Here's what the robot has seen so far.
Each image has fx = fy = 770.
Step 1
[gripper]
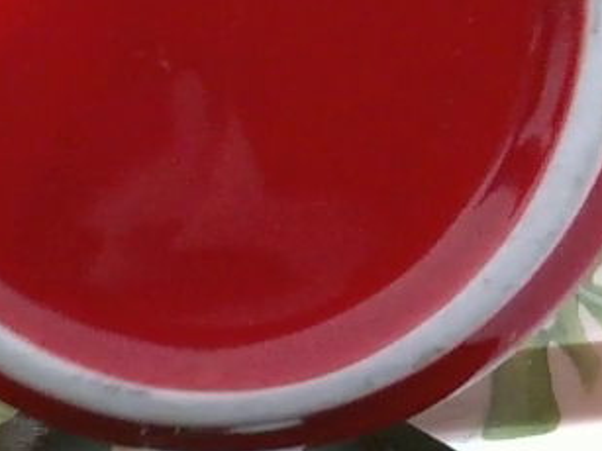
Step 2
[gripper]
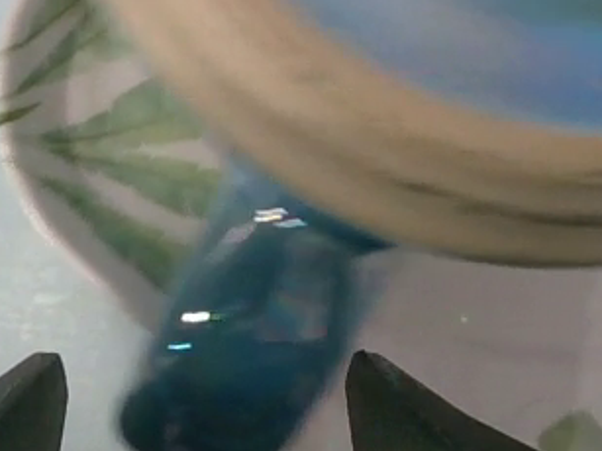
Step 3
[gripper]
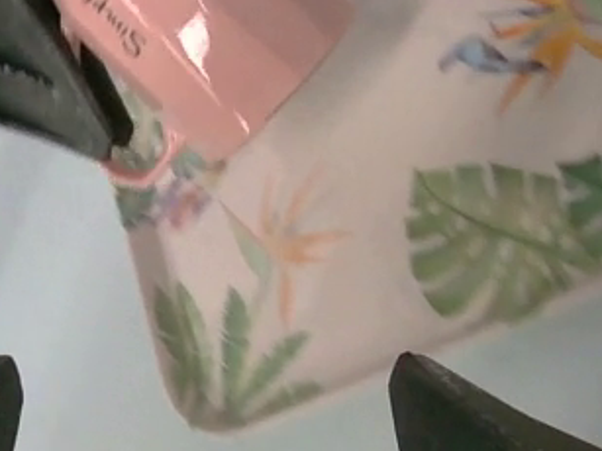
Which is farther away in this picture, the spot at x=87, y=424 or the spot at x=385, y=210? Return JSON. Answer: {"value": "spot at x=87, y=424"}
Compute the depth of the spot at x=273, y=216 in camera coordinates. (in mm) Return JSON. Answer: {"value_mm": 390}
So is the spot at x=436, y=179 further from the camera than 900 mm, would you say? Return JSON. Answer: {"value": false}
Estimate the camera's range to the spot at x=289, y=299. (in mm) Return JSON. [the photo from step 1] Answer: {"value_mm": 75}
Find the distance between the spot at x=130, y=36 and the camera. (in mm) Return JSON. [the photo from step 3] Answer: {"value_mm": 274}
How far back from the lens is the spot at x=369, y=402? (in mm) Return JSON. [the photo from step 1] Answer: {"value_mm": 77}
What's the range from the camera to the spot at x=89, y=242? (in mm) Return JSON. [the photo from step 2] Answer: {"value_mm": 160}
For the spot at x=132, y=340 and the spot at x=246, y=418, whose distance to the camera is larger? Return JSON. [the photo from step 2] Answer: {"value": "spot at x=132, y=340"}
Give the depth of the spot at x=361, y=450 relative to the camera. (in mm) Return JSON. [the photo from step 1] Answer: {"value_mm": 95}
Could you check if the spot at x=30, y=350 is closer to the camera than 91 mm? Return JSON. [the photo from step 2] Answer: {"value": false}
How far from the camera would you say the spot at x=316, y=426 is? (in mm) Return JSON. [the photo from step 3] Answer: {"value_mm": 360}
